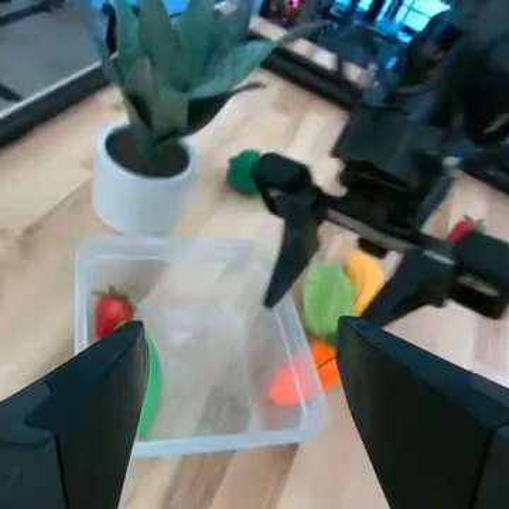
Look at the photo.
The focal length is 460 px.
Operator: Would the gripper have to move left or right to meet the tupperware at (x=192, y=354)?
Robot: Left
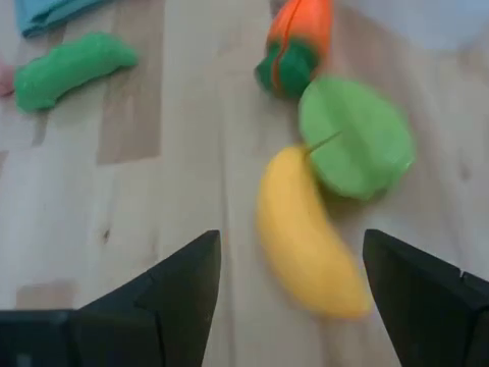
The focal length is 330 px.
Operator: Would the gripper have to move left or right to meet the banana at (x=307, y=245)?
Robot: Right
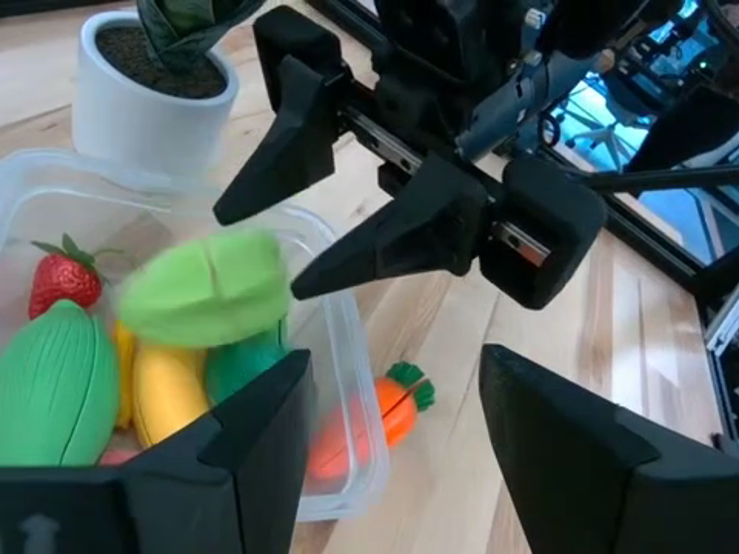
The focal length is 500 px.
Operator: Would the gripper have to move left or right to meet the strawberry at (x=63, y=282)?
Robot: Left
